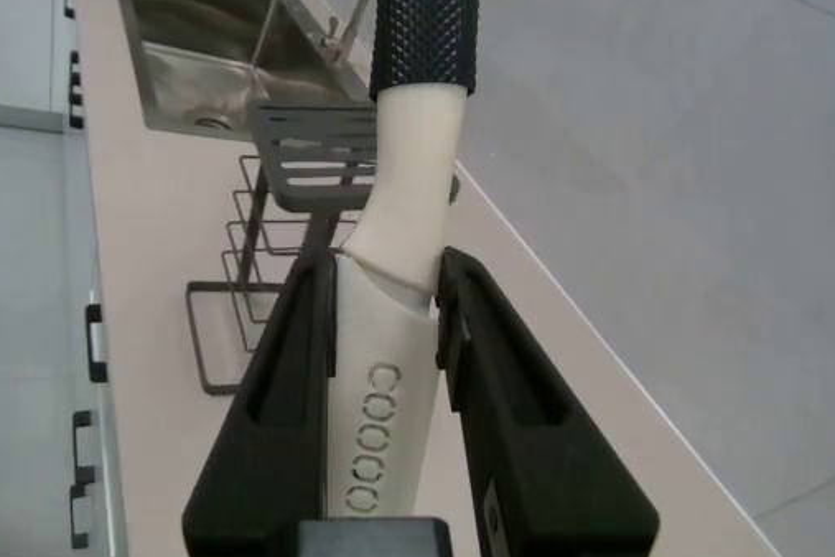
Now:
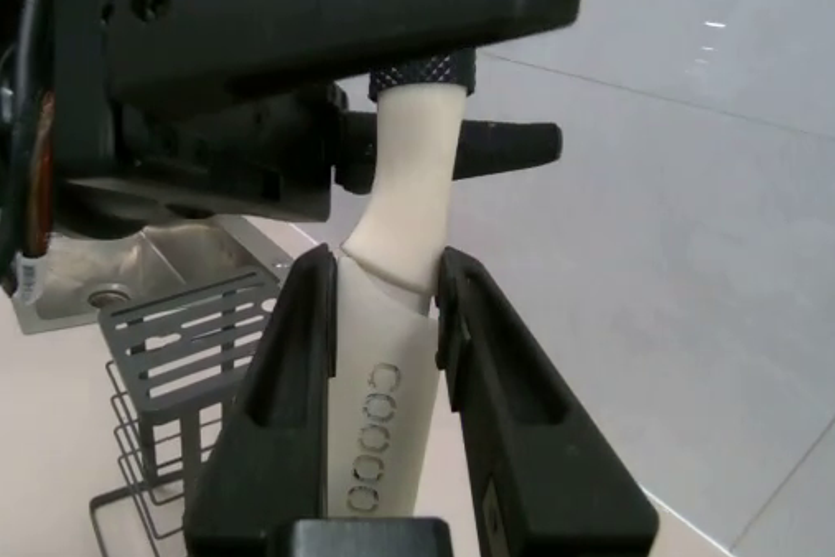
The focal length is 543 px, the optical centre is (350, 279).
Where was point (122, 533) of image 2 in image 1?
[213, 319]
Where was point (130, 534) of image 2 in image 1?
[221, 323]
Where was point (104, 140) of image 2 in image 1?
moved
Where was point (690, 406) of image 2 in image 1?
[771, 376]
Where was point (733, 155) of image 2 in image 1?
out of view
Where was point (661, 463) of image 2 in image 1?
[715, 421]
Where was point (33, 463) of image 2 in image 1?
[144, 239]
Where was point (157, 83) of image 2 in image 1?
moved
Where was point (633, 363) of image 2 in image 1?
[725, 320]
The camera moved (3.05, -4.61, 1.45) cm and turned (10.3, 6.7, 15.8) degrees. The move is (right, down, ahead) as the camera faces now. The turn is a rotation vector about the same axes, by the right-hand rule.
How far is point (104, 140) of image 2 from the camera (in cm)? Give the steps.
In image 1: it moved, so can't triangulate
Depth ≈ 9.7 cm
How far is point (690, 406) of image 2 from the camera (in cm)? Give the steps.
In image 1: (771, 376)
Lens distortion: small
With the camera's turn undone = (771, 376) rotated by (-10.3, -6.7, -15.8) degrees = (710, 361)
Disparity in y = 361 - 406 = -45 px
Pixels from centre = 361 - 279 = 82 px
Depth = (focal length · move down - pixels from centre · move ahead) / disparity = (543 · (-4.61) - 82 · 1.45) / (-45) = (-2503.23 - 118.9) / (-45) = -2622.13 / (-45) = 58.3 cm
